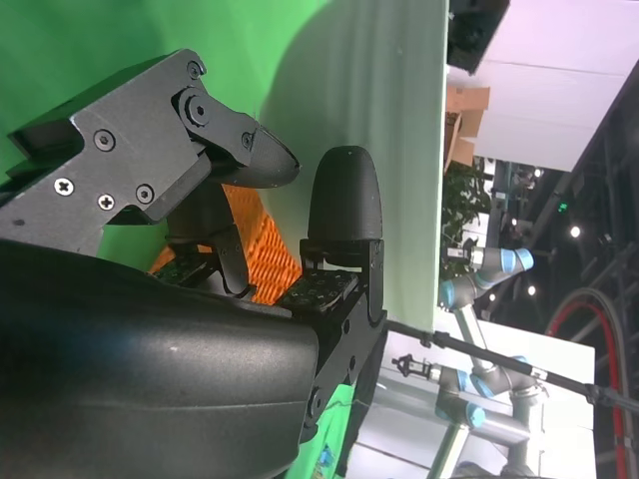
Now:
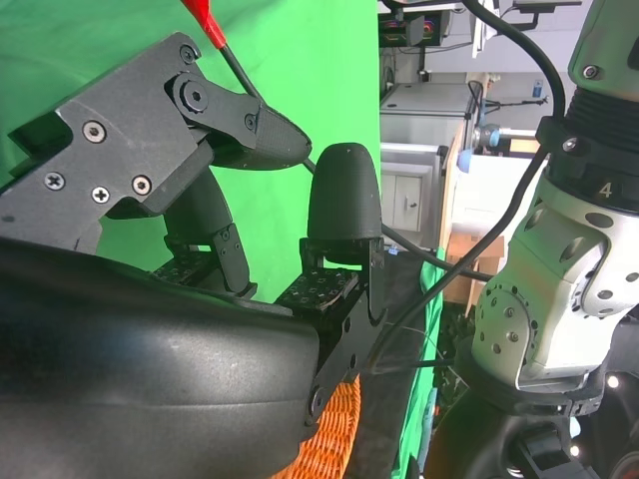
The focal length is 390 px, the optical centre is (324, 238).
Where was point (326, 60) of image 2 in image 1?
out of view
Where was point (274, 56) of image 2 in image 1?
out of view
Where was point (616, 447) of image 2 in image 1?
[566, 285]
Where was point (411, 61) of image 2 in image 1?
out of view
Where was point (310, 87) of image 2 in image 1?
out of view
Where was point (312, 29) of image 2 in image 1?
out of view
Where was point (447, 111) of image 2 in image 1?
out of view
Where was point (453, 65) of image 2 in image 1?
out of view
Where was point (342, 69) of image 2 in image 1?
out of view
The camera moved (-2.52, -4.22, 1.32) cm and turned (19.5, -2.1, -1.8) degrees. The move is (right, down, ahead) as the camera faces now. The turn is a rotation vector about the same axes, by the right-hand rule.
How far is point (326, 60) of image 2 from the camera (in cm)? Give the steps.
Same point in image 1: out of view, so can't triangulate
Depth ≈ 45.2 cm
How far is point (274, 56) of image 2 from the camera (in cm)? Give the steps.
Same point in image 1: out of view, so can't triangulate
Depth ≈ 34.1 cm
